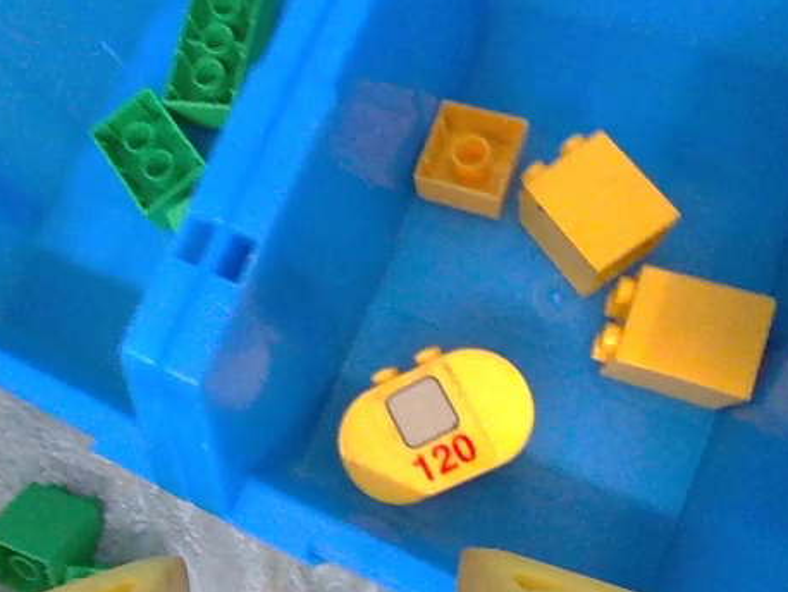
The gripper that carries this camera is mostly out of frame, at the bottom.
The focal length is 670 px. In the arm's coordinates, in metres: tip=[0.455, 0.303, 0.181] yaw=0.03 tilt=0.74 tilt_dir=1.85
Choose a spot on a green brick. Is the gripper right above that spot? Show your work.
Green brick: pixel (40, 537)
Going straight down, the gripper lands at: (404, 550)
Gap right in the picture ≈ -0.136 m
Gap up in the picture ≈ 0.004 m
Picture right, in the arm's axes = (cos(yaw), sin(yaw)) = (cos(0.03), sin(0.03)) = (1.000, 0.030)
Picture up, in the arm's axes = (-sin(yaw), cos(yaw)) = (-0.030, 1.000)
Move = gap right × picture right + gap up × picture up = -0.136 × (1.000, 0.030) + 0.004 × (-0.030, 1.000) = (-0.136, 0.000) m
New position = tip + move = (0.455, 0.303) + (-0.136, 0.000) = (0.319, 0.303) m
Distance to move = √((-0.136)² + 0.000²) = 0.136 m
Lined up (within 0.02 m)? 0.136 ≥ 0.02, so no
